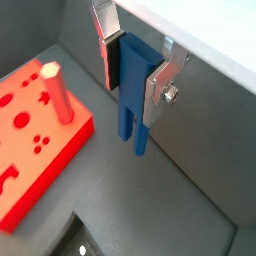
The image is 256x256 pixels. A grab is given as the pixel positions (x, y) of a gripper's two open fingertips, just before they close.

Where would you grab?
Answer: [[41, 94], [70, 81]]

